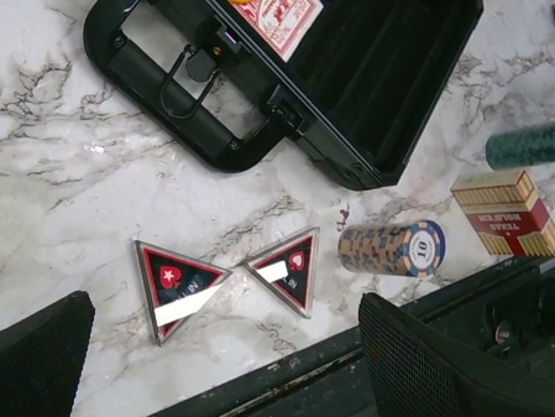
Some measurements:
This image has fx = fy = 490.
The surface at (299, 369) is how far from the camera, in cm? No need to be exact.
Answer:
~37 cm
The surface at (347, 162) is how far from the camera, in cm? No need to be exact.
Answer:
~35 cm
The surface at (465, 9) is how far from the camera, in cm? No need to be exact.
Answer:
~44 cm
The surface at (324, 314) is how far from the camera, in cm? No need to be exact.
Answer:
~39 cm
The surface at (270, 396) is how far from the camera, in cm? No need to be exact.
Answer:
~36 cm
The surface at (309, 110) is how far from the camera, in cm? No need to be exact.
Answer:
~32 cm
